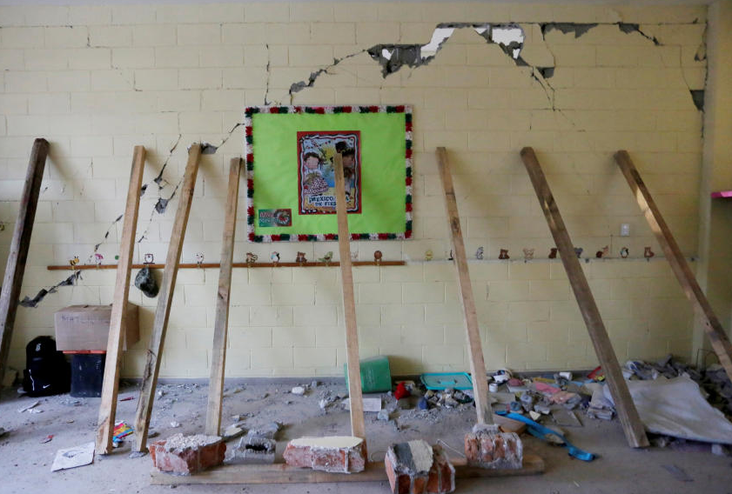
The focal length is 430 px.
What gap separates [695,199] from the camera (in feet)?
11.5

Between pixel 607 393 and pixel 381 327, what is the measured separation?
1.60 metres

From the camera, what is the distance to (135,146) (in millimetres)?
3167

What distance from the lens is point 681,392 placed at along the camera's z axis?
2.82 metres

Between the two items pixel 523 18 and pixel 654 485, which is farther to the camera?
pixel 523 18

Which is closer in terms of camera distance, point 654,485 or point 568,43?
point 654,485

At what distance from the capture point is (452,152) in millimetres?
3336

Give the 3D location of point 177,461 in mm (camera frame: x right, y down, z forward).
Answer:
(-927, 1058, 2070)

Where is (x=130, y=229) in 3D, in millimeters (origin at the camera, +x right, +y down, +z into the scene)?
(-1607, -121, 2891)

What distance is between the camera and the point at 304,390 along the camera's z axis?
10.4 feet

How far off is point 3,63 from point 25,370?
7.50ft

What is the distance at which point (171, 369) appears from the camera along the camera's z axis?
10.8 feet

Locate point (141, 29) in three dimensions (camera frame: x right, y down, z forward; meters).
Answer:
(-1.66, -1.60, 3.15)

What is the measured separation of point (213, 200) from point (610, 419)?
3105 millimetres

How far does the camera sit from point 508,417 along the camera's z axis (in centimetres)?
275

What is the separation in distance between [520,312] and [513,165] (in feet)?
3.77

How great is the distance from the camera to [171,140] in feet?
10.5

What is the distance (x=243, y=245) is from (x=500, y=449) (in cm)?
220

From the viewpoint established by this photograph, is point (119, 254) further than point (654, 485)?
Yes

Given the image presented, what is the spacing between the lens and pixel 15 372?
3250mm

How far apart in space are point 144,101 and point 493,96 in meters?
2.62
